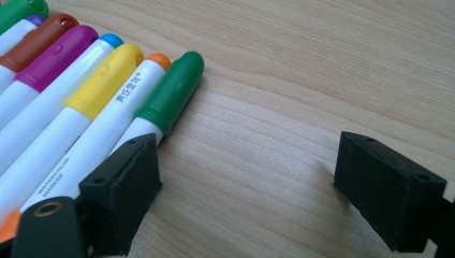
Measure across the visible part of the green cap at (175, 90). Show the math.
Real size ~ 1.5 cm
Opposite edges: (160, 80), (188, 98)
Size in the image = sqrt((188 - 160)**2 + (98 - 80)**2) = 33 px
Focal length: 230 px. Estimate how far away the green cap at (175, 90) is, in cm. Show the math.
Depth = focal length * real size / size in the image = 230 * 1.5 / 33 = 10.5 cm
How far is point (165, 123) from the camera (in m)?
0.104
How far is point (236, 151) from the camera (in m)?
0.110
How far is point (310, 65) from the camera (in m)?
0.137
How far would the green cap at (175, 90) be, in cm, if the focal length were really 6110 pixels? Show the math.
Depth = focal length * real size / size in the image = 6110 * 1.5 / 33 = 277.7 cm
